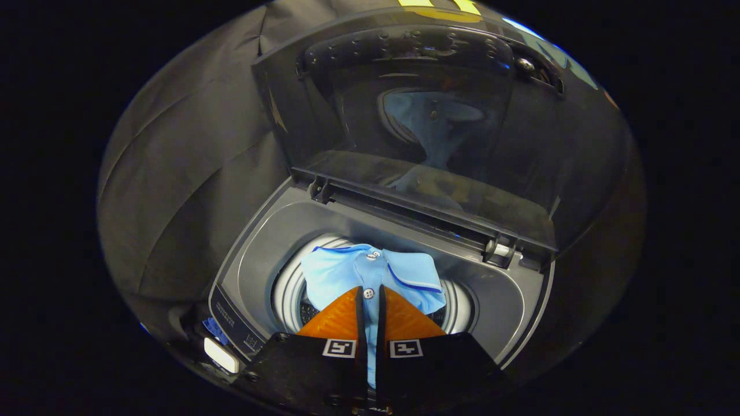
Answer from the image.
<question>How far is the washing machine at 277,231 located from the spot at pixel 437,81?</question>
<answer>27 cm</answer>
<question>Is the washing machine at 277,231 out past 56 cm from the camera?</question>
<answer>nope</answer>
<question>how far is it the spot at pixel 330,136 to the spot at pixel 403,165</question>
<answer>9 cm</answer>
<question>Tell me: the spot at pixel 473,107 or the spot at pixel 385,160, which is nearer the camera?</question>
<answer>the spot at pixel 473,107</answer>
